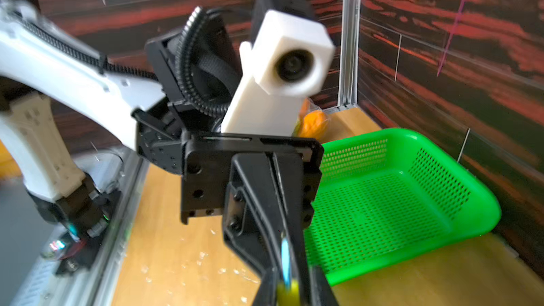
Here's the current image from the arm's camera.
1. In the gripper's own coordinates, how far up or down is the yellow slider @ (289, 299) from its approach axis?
5 mm down
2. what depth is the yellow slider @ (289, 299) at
about 94 mm
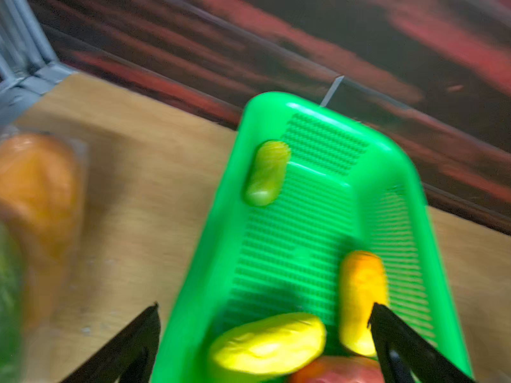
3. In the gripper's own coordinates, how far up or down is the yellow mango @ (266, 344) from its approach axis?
125 mm down
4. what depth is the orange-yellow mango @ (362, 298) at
about 243 mm
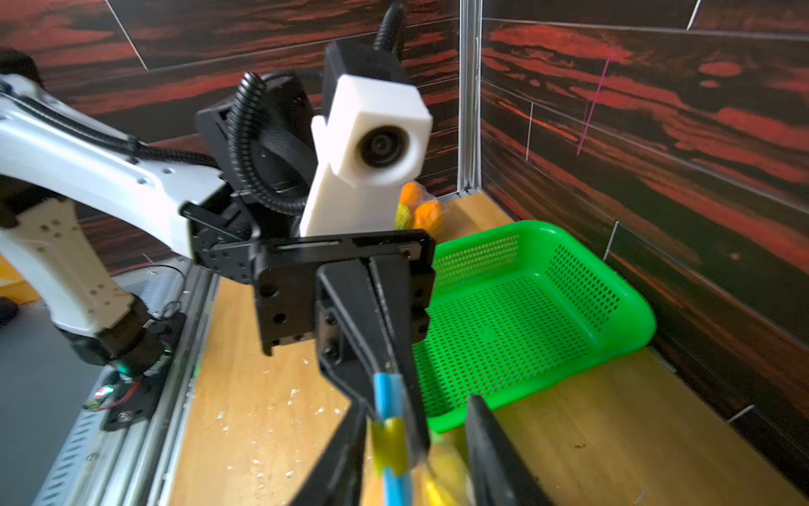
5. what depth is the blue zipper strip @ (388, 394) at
about 102 mm
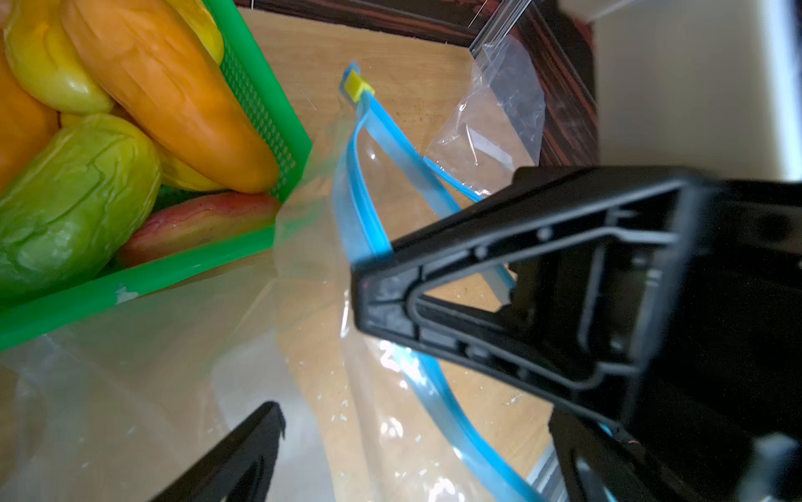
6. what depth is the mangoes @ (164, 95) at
about 183 mm
